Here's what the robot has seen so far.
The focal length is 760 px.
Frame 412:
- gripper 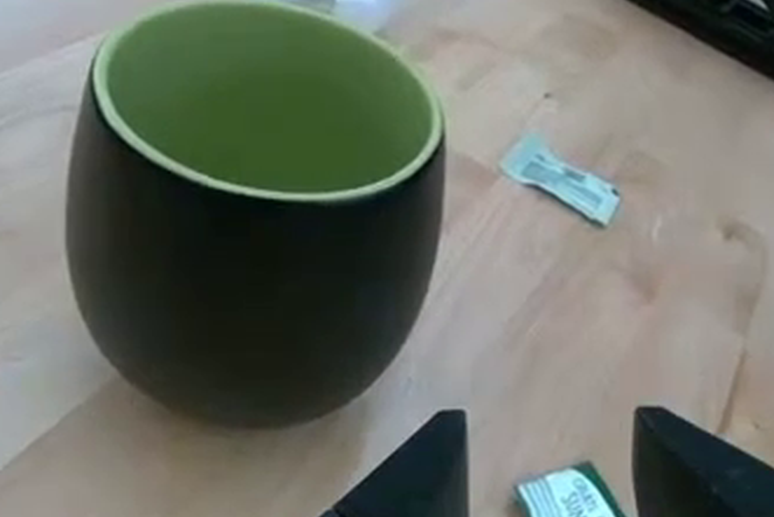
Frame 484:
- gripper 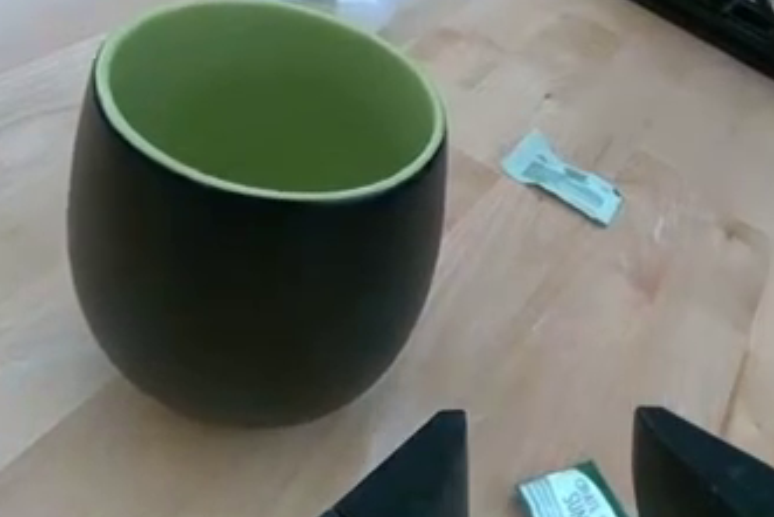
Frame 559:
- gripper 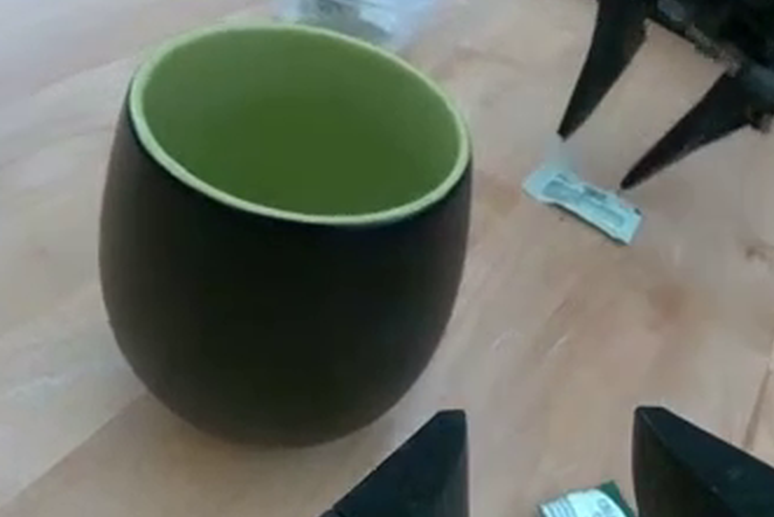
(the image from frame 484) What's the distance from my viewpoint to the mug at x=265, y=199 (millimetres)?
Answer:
That's 164 millimeters.
